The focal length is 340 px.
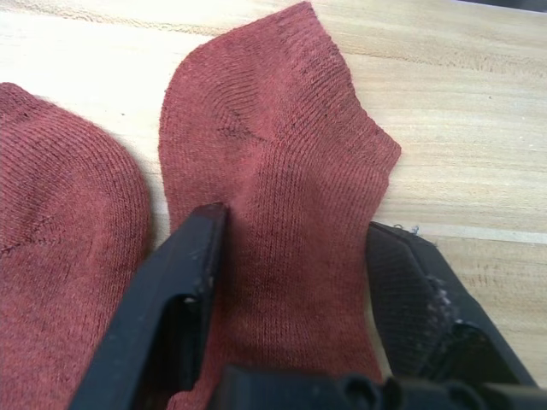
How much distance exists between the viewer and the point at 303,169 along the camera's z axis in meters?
0.093

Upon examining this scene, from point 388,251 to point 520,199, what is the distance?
69 mm

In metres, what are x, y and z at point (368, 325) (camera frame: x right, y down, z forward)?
(0.027, 0.033, 0.093)

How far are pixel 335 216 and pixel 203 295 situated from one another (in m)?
0.049

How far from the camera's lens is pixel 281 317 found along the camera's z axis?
0.088 m

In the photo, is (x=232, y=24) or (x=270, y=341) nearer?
(x=270, y=341)

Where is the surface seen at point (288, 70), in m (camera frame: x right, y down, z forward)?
(0.005, -0.041, 0.100)

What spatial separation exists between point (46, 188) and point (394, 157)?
0.104 metres

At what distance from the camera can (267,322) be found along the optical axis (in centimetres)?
8.8

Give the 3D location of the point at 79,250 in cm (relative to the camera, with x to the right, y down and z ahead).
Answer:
(-5.0, 1.1, 8.7)

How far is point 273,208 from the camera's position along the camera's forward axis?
0.295 feet

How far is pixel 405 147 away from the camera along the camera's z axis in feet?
0.386

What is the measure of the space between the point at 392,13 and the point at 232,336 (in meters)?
0.132

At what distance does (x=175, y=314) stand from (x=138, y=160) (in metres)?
0.053

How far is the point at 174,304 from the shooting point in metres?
0.061

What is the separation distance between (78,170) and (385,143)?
9.2 cm

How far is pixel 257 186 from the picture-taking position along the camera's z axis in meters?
0.091

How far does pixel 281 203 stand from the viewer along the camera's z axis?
90 millimetres

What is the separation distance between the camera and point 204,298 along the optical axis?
0.205 ft

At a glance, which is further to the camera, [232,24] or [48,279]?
[232,24]
